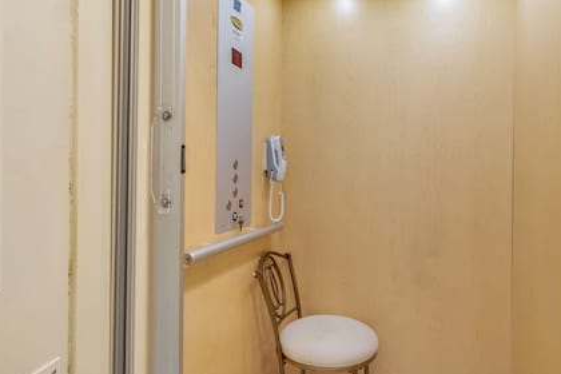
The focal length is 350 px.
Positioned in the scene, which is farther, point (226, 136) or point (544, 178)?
point (226, 136)

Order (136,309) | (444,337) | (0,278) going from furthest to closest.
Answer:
1. (444,337)
2. (136,309)
3. (0,278)

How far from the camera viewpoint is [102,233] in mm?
846

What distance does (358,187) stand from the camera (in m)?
1.93

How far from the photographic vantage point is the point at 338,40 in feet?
6.34

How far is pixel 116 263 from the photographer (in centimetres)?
89

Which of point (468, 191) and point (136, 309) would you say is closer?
point (136, 309)

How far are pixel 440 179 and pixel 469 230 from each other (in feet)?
0.99

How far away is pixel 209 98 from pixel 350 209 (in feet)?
3.30

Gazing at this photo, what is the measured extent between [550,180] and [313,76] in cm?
131

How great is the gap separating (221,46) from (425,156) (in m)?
1.17

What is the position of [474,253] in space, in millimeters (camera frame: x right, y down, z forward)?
(1020, 343, 1722)

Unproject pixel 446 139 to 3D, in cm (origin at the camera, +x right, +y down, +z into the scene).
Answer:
(89, -25, 176)

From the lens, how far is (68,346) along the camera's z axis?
78 centimetres

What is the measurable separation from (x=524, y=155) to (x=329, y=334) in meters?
1.24

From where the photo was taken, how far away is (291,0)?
202 centimetres

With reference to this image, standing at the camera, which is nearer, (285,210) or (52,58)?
(52,58)

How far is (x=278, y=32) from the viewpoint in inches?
78.8

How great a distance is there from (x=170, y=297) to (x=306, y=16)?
1.71 metres

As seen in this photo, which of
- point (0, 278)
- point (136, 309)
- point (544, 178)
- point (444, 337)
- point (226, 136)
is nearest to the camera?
point (0, 278)

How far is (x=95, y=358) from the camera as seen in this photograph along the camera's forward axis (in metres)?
0.84

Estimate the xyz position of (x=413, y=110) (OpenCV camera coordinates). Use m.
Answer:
(0.73, -0.42, 1.81)

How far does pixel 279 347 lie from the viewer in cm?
170
